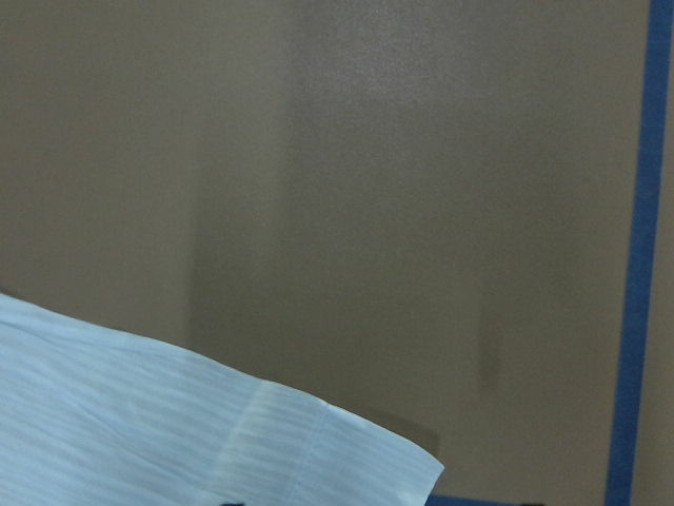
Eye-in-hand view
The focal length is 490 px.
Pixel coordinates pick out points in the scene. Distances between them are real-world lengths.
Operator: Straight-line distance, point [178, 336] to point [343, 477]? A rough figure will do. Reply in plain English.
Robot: As the crow flies, point [178, 336] to point [343, 477] is 3 inches.
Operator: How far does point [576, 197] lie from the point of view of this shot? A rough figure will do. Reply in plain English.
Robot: Judging by eye, point [576, 197] is 8 inches from the camera.
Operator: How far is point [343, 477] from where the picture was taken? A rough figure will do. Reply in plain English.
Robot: The distance between the lens and point [343, 477] is 7 inches.
